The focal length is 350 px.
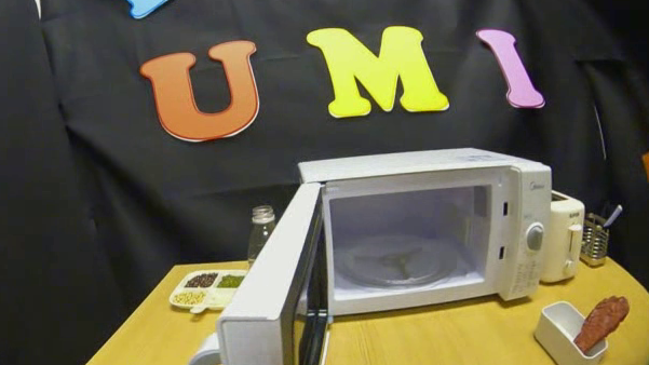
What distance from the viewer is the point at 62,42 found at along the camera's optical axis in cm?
69.9

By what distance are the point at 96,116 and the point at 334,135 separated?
0.614m

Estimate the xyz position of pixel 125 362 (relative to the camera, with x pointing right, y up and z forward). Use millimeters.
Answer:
(-266, -293, 367)

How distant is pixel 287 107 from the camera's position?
2.845ft

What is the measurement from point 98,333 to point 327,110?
913 mm

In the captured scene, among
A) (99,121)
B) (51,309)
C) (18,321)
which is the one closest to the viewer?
(18,321)

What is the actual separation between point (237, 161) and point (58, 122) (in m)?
0.479

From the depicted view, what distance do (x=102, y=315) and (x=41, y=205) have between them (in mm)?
385

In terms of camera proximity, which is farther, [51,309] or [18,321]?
[51,309]

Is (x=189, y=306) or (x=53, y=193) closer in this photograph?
(x=189, y=306)

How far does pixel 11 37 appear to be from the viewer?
0.550m

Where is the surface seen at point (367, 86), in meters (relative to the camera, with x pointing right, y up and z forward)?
(0.135, 0.287, 0.903)

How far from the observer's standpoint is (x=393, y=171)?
482 mm

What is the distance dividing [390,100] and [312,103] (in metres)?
0.215

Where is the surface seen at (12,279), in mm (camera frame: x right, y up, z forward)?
(-670, -224, 495)

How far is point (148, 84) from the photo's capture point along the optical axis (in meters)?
0.791

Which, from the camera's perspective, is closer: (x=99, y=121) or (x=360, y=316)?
(x=360, y=316)

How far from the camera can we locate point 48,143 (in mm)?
639

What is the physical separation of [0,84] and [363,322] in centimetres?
95.6

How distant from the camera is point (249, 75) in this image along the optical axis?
84.6cm

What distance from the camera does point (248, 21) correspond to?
0.840 metres

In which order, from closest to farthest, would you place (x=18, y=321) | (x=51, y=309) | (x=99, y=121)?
1. (x=18, y=321)
2. (x=51, y=309)
3. (x=99, y=121)

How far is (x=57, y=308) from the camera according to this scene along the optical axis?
0.588m
